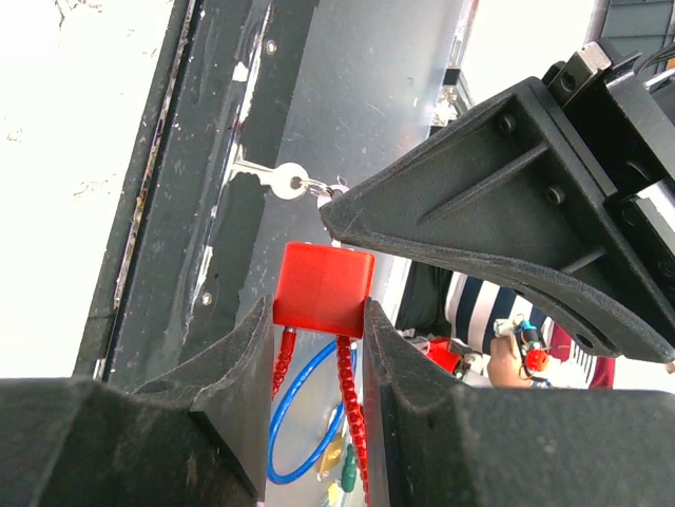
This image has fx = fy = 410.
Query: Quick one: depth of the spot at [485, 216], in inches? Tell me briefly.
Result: The camera is separated from the spot at [485, 216] by 5.7 in.
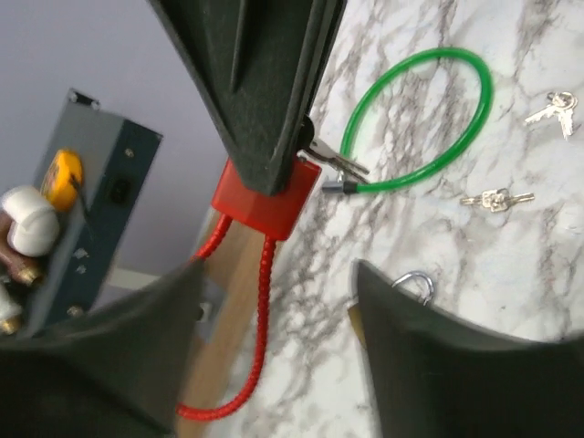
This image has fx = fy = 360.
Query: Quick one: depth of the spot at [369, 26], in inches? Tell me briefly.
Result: The camera is separated from the spot at [369, 26] by 23.5 in.
